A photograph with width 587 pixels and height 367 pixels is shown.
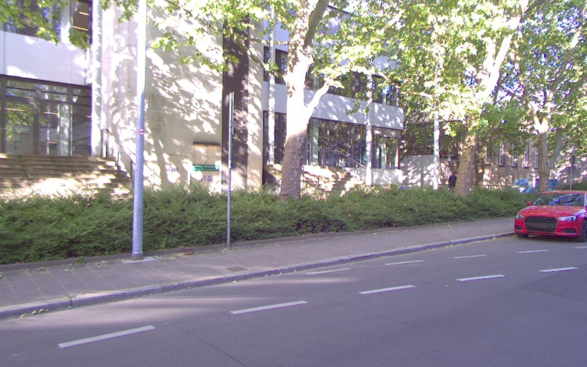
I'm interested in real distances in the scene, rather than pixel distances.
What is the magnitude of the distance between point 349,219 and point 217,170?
7749mm

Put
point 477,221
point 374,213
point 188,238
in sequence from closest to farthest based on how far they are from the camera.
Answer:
point 188,238 < point 374,213 < point 477,221

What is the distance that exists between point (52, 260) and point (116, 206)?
2.10m

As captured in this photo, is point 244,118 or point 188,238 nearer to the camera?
point 188,238

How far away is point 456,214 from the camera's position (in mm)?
15657

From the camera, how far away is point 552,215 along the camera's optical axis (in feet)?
40.0

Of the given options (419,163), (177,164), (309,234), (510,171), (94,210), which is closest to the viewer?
(94,210)

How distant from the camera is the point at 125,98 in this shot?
53.9ft

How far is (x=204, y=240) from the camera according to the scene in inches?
357

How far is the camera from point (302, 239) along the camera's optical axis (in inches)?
419

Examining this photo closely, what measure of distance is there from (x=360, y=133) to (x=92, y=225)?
30.6m

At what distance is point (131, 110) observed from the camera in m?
16.4

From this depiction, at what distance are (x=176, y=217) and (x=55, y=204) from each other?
230 cm

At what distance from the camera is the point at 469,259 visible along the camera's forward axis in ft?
29.4

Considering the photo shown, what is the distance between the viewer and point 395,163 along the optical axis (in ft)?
118

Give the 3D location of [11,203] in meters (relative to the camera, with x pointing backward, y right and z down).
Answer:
(-8.05, -5.25, 0.36)

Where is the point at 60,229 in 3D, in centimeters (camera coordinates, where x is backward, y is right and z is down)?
(-759, -408, 77)

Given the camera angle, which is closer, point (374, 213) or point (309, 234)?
point (309, 234)

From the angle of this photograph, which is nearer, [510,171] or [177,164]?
[177,164]

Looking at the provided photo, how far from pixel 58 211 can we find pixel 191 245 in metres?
2.52

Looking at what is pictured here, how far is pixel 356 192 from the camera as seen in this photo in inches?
568

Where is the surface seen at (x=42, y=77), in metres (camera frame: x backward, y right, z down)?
(-18.34, -10.66, -4.33)

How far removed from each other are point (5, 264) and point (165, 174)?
33.7 feet
